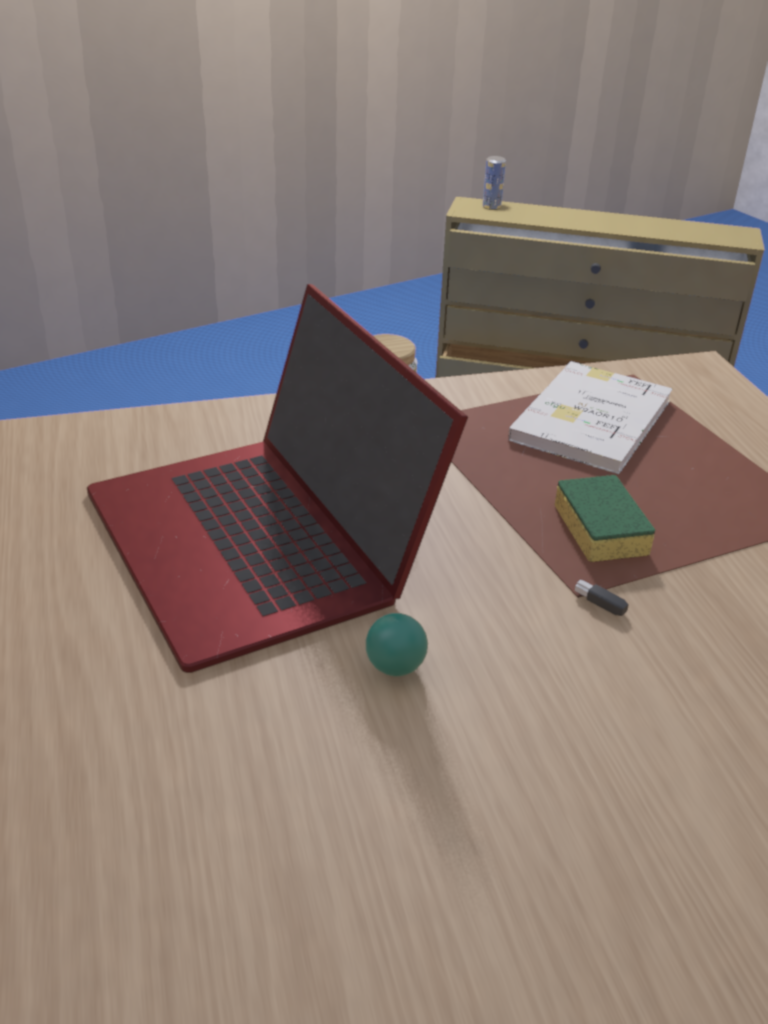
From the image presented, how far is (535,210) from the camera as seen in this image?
282.5 centimetres

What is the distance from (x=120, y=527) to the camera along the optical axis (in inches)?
42.36

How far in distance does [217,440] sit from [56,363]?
2274mm

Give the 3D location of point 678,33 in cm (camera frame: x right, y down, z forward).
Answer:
(117.3, -190.6, 406.2)

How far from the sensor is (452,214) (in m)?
2.775

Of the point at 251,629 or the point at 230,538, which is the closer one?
the point at 251,629

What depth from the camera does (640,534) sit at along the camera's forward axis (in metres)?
1.060

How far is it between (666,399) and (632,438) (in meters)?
0.136

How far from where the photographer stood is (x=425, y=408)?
95.6 cm

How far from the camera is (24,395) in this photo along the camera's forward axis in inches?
123.50

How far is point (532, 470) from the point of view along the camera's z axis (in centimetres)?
121.1

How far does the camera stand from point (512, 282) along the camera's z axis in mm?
2820

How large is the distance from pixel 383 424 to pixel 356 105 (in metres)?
2.770

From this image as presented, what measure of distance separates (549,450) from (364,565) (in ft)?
1.085

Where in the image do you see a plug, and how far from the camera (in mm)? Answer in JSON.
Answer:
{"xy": [603, 598], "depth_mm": 1002}

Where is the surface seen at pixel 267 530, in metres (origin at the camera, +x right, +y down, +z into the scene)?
(-0.123, 0.020, 1.078)

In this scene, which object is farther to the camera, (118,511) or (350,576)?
(118,511)

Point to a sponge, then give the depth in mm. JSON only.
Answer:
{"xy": [604, 518], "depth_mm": 1076}

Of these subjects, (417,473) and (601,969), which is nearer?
(601,969)
